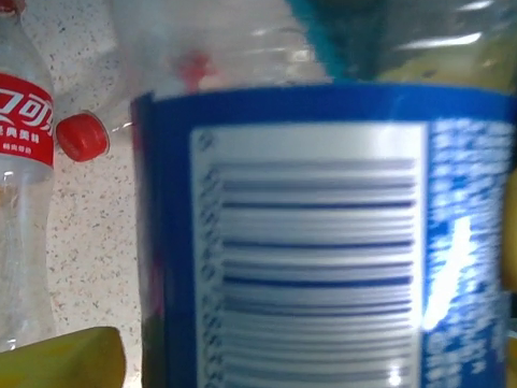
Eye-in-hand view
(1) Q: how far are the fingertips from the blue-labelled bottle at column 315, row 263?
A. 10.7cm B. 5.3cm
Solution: B
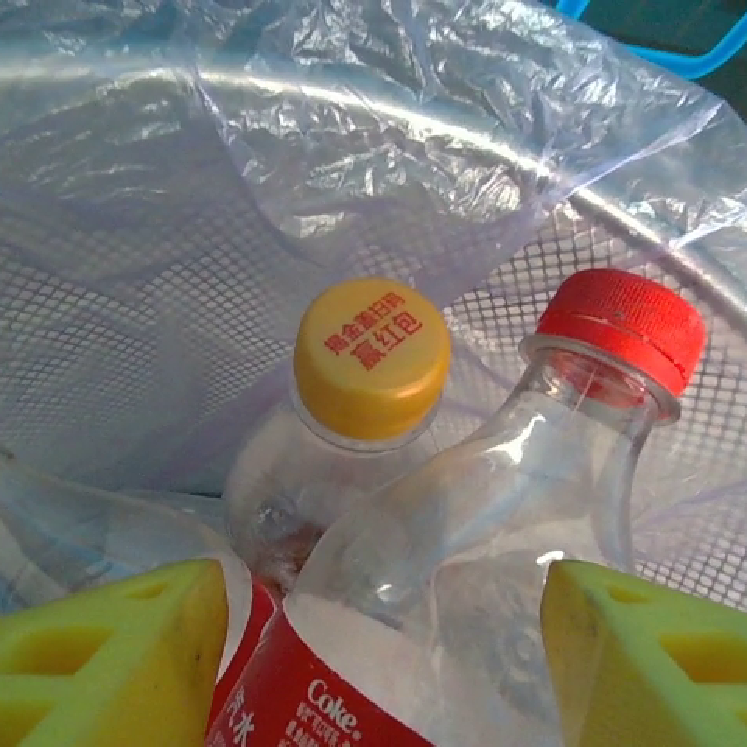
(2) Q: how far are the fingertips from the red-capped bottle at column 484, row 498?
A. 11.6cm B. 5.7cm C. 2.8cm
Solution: C
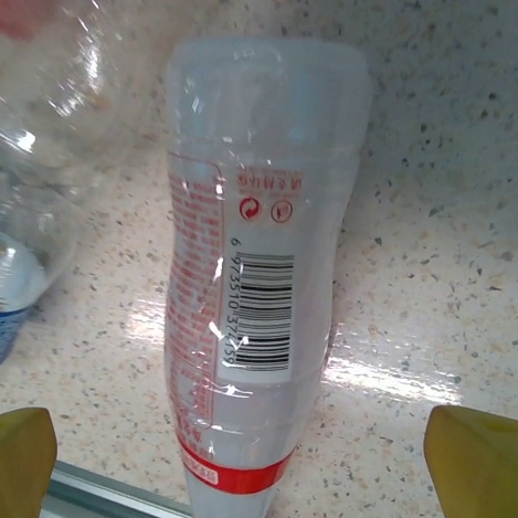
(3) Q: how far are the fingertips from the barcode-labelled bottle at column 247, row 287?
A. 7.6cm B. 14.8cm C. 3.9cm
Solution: C
